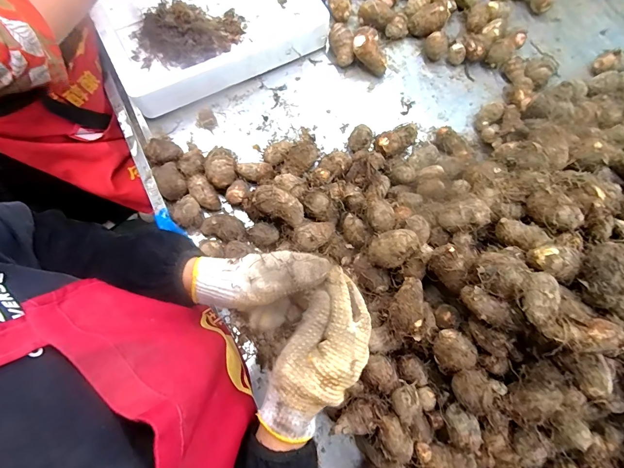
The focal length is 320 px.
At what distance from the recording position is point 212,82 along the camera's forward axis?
0.570m

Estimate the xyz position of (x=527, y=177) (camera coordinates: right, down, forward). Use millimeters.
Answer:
(300, -78, 444)

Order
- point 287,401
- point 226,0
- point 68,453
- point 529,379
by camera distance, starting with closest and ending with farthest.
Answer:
point 68,453 → point 287,401 → point 529,379 → point 226,0

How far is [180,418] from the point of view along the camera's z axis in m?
0.220

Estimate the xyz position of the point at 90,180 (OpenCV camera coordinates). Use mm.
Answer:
(-434, -105, 625)

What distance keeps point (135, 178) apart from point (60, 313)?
19.24 inches

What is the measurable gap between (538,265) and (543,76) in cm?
43.6

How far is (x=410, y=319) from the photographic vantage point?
0.403 meters

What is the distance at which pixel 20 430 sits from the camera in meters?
0.171

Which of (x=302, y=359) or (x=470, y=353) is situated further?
(x=470, y=353)

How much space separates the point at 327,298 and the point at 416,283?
18.7cm

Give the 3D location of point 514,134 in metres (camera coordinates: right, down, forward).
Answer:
(0.338, -0.166, 0.535)

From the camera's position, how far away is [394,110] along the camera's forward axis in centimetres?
60.7

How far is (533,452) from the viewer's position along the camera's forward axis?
0.383m

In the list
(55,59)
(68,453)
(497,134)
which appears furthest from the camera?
(497,134)

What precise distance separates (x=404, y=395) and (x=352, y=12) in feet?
2.312

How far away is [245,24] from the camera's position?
61.6cm

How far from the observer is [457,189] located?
0.501 m

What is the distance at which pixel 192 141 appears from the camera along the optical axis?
0.586 m

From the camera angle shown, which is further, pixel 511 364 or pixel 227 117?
pixel 227 117

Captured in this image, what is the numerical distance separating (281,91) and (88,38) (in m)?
0.340

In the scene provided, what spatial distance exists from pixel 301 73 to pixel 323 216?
315mm

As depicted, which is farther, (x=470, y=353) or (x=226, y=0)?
(x=226, y=0)
